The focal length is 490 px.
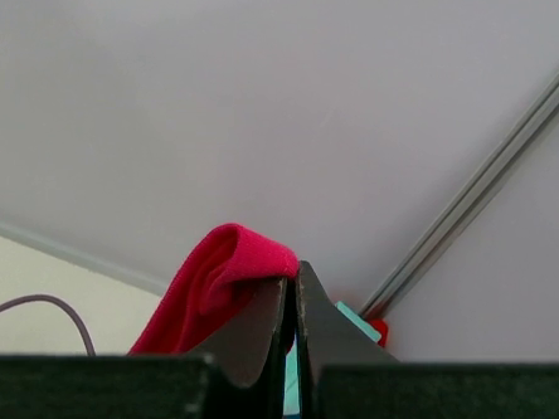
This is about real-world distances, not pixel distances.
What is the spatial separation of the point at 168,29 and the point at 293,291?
588 mm

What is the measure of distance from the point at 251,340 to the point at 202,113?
639 mm

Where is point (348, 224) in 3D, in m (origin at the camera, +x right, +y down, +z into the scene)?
(0.110, 0.024, 0.788)

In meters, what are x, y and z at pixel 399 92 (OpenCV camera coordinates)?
(0.160, -0.155, 0.648)

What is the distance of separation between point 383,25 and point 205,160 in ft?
1.037

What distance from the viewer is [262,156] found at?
72.8 centimetres

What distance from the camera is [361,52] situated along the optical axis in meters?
0.622

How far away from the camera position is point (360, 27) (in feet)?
1.982

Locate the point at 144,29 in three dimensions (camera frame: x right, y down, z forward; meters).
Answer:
(-0.173, -0.230, 0.635)

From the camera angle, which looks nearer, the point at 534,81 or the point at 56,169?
the point at 534,81

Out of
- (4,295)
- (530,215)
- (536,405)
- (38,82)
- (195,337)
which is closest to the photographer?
(536,405)

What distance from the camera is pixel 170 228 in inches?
32.54

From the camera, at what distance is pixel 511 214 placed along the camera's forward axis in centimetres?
63.7

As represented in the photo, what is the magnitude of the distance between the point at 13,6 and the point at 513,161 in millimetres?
689

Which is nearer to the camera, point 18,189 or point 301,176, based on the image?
point 301,176

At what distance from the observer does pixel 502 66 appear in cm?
61.1

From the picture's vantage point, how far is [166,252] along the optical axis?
33.90 inches

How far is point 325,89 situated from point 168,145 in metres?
0.246

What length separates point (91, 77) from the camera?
0.681 metres

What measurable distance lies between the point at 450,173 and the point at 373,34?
236 mm

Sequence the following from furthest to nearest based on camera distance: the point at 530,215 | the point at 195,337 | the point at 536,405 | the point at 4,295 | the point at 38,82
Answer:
the point at 4,295
the point at 38,82
the point at 530,215
the point at 195,337
the point at 536,405

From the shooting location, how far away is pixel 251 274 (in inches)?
4.89

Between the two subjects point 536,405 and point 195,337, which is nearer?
point 536,405
